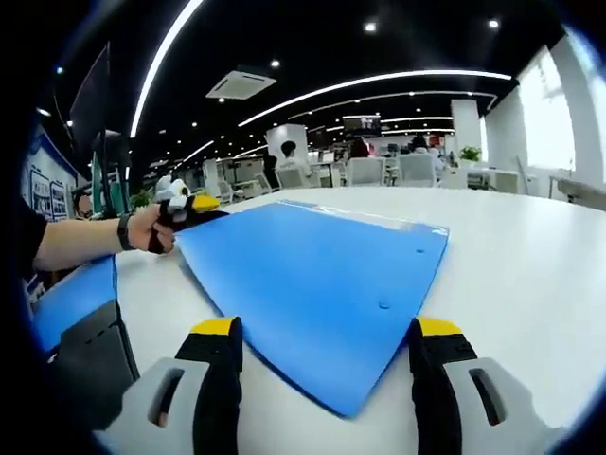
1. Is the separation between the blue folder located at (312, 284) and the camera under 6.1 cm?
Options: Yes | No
No
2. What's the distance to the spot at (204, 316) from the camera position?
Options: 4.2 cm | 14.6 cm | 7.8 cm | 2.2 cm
14.6 cm
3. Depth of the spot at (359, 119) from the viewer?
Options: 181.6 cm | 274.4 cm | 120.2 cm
274.4 cm
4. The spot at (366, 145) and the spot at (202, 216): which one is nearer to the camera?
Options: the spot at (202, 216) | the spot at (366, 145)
the spot at (202, 216)
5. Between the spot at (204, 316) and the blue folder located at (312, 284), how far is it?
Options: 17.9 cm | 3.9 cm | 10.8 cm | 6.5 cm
10.8 cm
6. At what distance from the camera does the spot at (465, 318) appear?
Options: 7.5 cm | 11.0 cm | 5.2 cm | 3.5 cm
11.0 cm
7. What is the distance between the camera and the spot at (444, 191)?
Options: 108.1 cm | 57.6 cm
57.6 cm
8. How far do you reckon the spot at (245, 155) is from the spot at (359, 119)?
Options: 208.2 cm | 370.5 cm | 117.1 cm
370.5 cm
